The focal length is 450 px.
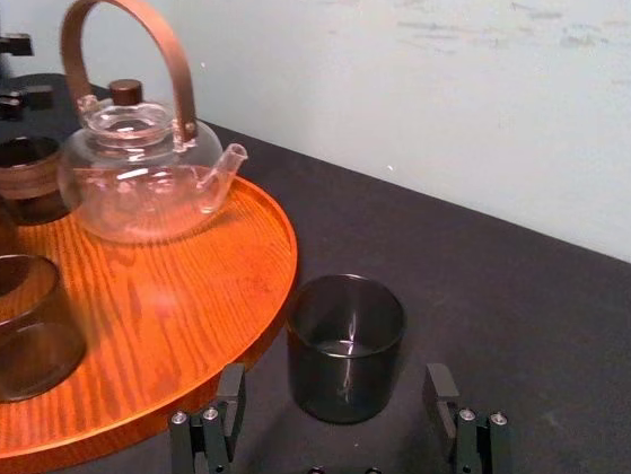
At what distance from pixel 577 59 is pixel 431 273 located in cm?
20.9

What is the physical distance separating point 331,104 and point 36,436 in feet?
1.36

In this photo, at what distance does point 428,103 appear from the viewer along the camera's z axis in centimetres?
44.5

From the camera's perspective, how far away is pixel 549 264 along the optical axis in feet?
1.25

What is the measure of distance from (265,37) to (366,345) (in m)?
0.40

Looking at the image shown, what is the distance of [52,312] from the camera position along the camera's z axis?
0.833ft

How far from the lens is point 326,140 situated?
54.0 centimetres

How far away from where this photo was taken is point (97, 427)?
0.24 metres

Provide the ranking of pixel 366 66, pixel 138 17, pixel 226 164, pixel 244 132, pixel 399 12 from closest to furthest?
pixel 138 17 → pixel 226 164 → pixel 399 12 → pixel 366 66 → pixel 244 132

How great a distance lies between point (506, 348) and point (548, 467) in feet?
0.28

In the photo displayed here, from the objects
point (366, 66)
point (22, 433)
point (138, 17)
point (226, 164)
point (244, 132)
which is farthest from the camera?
point (244, 132)

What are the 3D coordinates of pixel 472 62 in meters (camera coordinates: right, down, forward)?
(0.143, -0.159, 0.403)

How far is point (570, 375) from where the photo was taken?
283mm

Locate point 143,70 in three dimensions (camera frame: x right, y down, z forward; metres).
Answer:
(-0.266, -0.258, 0.692)

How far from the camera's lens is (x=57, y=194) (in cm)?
40.1

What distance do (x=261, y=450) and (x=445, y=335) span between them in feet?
0.48

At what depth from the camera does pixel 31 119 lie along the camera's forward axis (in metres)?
0.64

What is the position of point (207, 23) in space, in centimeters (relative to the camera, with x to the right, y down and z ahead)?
(-13.8, -27.2, 56.8)

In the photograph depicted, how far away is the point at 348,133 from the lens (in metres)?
0.52

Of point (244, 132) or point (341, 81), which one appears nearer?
point (341, 81)

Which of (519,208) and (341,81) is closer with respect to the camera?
(519,208)

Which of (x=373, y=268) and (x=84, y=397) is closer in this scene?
(x=84, y=397)

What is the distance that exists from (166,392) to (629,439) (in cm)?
26.8
